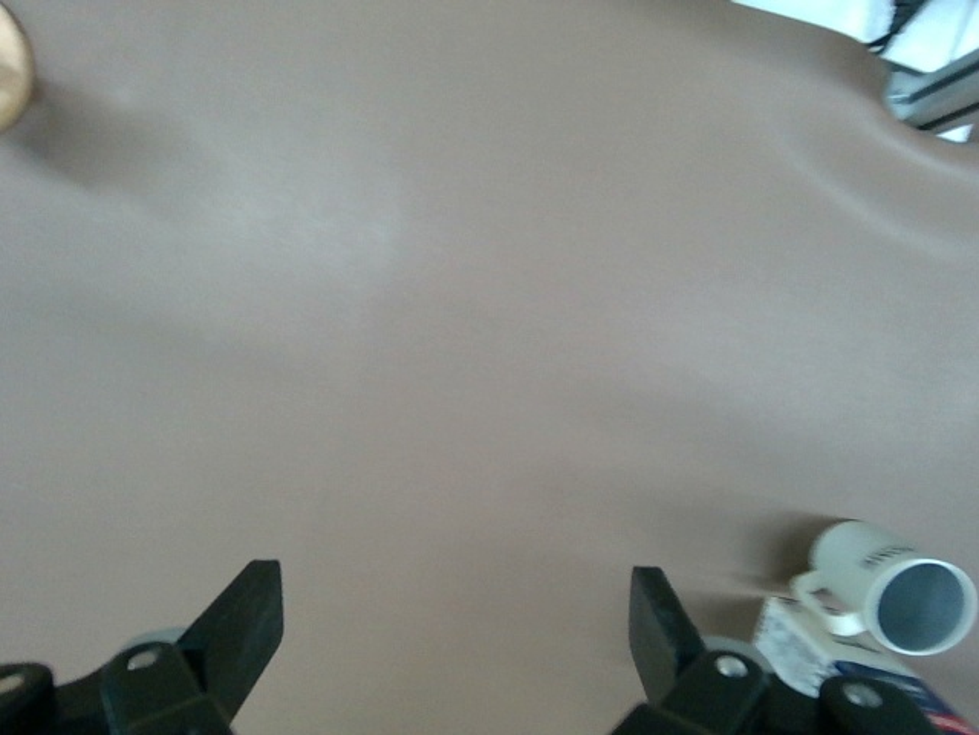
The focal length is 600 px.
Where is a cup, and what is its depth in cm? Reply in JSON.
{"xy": [903, 596], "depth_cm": 51.7}
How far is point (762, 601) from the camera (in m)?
0.570
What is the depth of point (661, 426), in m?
0.552
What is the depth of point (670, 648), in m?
0.117
